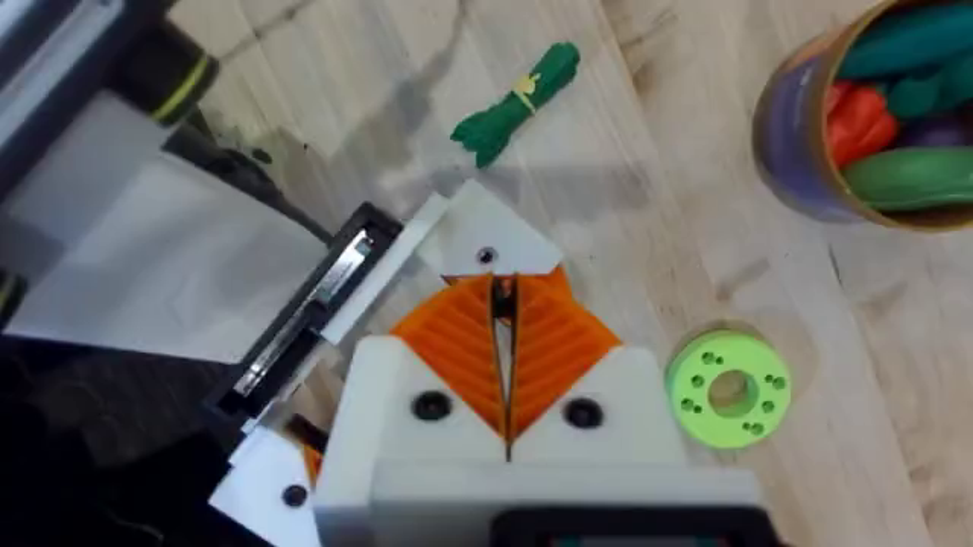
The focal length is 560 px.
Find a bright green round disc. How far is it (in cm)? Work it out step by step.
Position in the image: (727, 420)
Endpoints: (685, 346), (771, 432)
Apparent size = sqrt((771 - 685)**2 + (432 - 346)**2) = 122 px
True size ~ 9.2 cm
Depth = focal length * true size / apparent size = 560 * 9.2 / 122 = 42.2 cm
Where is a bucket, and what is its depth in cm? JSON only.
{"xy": [806, 181], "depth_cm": 34.2}
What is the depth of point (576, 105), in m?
0.40
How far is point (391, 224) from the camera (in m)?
0.22
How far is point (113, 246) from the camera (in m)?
0.14
